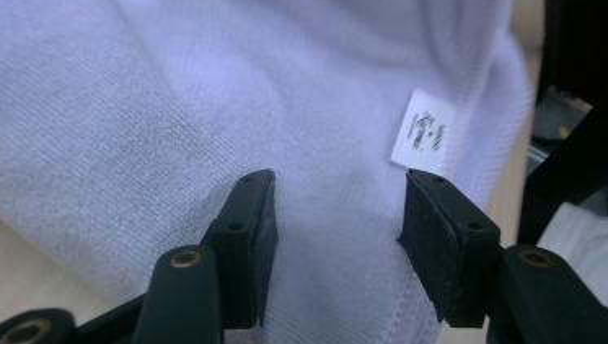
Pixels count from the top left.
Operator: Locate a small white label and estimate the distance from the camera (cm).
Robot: (424, 132), 17.0cm
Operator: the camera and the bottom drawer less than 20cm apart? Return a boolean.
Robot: I don't see the bottom drawer anywhere in the frame.
